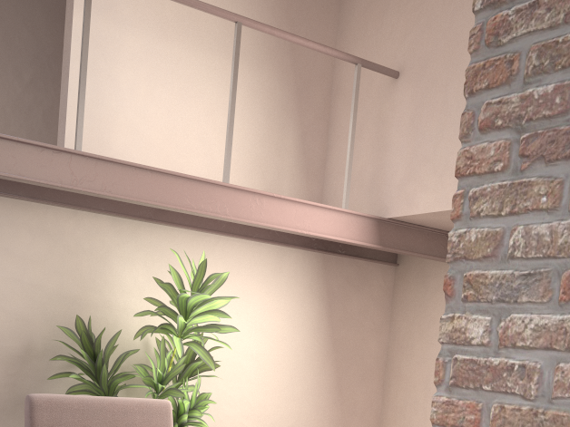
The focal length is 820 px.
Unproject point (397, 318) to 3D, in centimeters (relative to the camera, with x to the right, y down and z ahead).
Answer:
(88, 81, 646)

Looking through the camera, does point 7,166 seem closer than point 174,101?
Yes

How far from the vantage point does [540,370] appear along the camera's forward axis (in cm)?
135

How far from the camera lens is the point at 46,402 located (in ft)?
13.9

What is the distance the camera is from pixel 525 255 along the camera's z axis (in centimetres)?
143

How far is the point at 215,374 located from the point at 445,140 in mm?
2191

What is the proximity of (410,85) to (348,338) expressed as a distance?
6.21 feet

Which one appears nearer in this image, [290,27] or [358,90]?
[358,90]

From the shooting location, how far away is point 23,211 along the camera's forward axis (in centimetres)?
519

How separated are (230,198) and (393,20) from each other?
6.03 ft

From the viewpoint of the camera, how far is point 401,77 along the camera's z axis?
5812mm

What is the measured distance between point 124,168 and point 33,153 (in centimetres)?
49

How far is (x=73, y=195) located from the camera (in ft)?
17.5

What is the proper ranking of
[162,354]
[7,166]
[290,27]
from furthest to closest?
[290,27]
[162,354]
[7,166]

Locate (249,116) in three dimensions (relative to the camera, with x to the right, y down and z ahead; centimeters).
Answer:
(-24, -65, 616)

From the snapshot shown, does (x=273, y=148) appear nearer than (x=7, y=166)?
No

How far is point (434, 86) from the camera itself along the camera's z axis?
5.49 m

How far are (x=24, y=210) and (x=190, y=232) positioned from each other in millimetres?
1064

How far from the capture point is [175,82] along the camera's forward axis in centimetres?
589

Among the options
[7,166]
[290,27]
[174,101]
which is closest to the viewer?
[7,166]

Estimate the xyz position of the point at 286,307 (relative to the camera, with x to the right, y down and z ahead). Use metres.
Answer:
(0.01, 0.68, 6.06)

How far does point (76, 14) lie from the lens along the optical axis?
560 cm

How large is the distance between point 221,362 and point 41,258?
4.51ft
